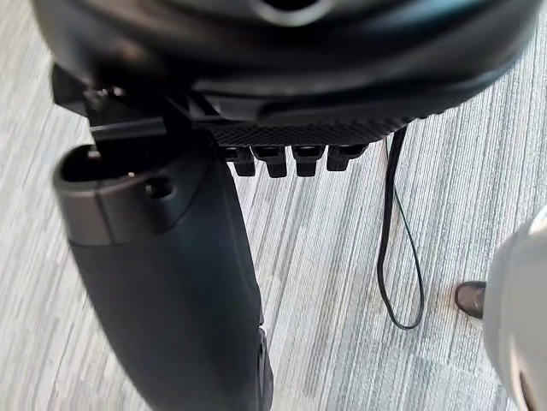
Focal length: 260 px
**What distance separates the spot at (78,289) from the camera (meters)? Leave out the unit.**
0.652

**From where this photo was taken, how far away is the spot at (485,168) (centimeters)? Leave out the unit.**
47.6

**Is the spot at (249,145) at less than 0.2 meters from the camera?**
Yes

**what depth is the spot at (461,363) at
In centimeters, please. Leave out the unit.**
43.9

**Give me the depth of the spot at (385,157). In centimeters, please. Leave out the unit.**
55.4

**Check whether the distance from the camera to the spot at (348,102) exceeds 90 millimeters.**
No

